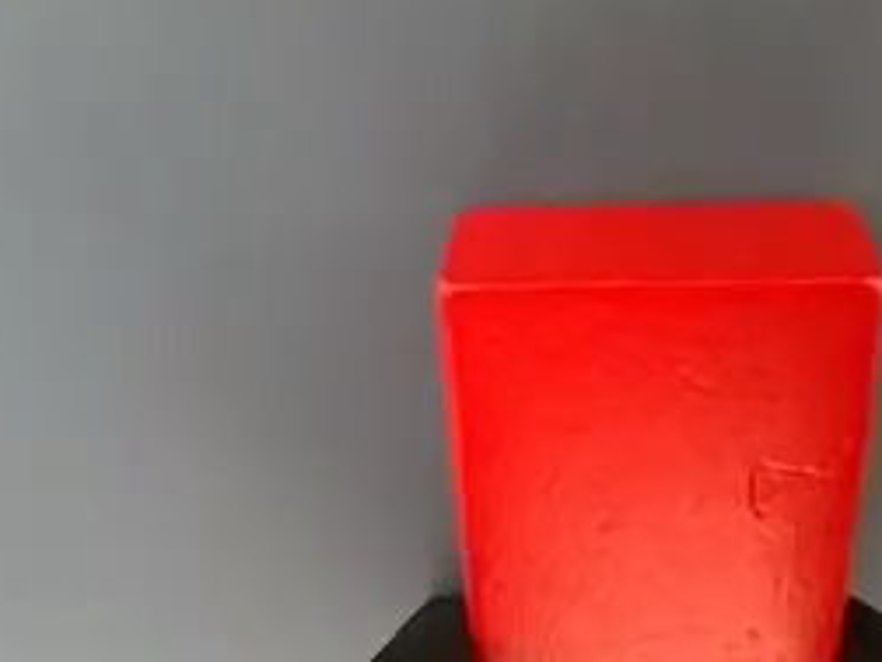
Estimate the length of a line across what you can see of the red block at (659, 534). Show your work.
Physical size ≈ 3.0 cm
Opposite edges: (463, 534), (848, 534)
Size in the image = 848 - 463 = 385 px
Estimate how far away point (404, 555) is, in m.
0.10
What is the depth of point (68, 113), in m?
0.08
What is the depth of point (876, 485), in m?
0.10
